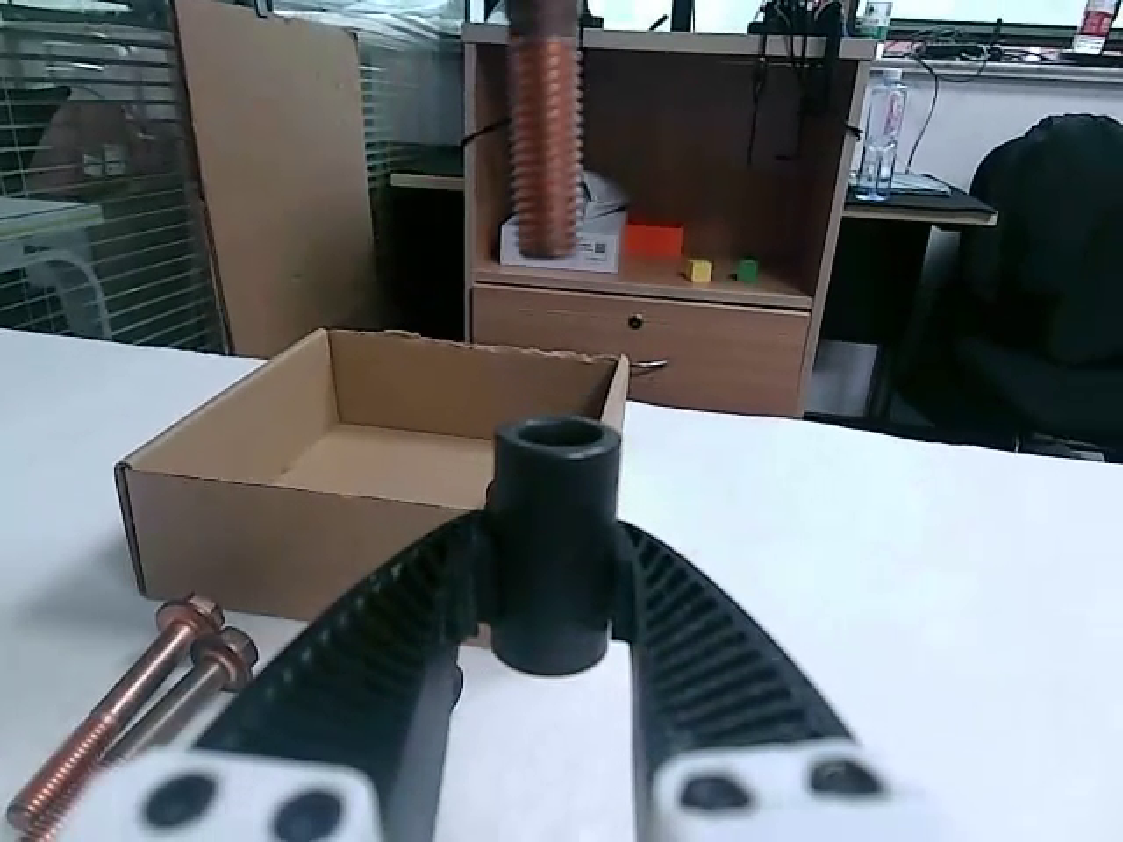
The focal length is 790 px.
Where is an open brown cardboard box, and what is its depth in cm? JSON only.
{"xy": [279, 511], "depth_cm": 25.8}
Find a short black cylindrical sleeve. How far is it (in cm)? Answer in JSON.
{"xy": [553, 518], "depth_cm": 11.8}
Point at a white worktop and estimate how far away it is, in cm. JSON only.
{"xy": [911, 525], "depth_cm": 35.9}
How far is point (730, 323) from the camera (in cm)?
115.9
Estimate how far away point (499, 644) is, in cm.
12.9
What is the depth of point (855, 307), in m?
1.847
